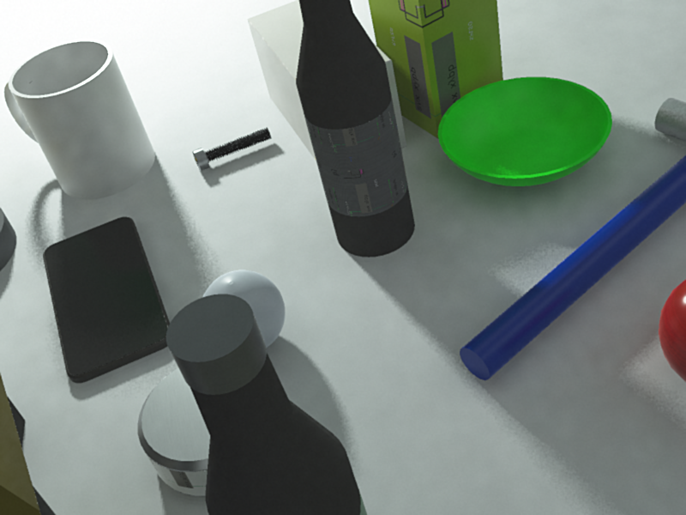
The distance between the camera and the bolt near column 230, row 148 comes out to 0.757 meters.
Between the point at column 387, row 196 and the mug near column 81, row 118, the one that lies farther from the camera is the mug near column 81, row 118.
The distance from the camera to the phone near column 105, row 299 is 0.650 meters.
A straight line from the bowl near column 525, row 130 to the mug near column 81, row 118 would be 0.360 meters long.
